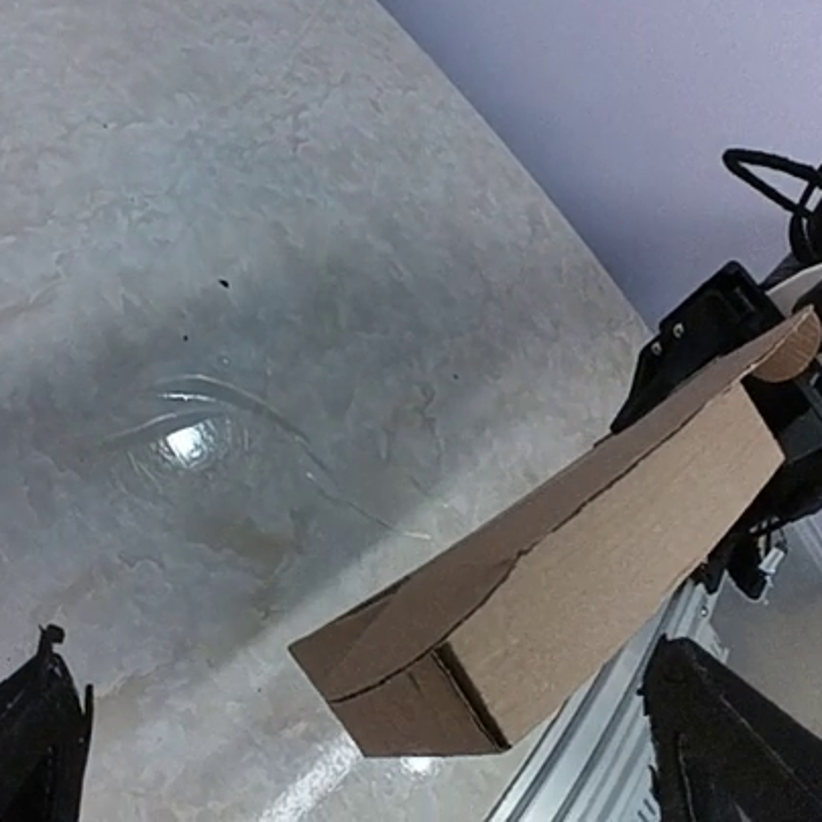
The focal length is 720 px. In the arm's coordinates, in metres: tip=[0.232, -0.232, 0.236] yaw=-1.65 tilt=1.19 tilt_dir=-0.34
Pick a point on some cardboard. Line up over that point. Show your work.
Cardboard: pixel (466, 650)
Going straight down, the gripper lands at: (60, 748)
Offset right in the picture ≈ 0.060 m
Offset up in the picture ≈ 0.022 m
Picture right, in the arm's axes = (cos(yaw), sin(yaw)) = (cos(-1.65), sin(-1.65)) = (-0.079, -0.997)
Picture up, in the arm's axes = (-sin(yaw), cos(yaw)) = (0.997, -0.079)
Move = offset right × picture right + offset up × picture up = 0.060 × (-0.079, -0.997) + 0.022 × (0.997, -0.079) = (0.017, -0.062) m
Target = tip + move = (0.232, -0.232) + (0.017, -0.062) = (0.249, -0.294) m
Length of the move = √(0.017² + (-0.062)²) = 0.064 m
Lined up already (within 0.02 m)? 0.064 ≥ 0.02, so no
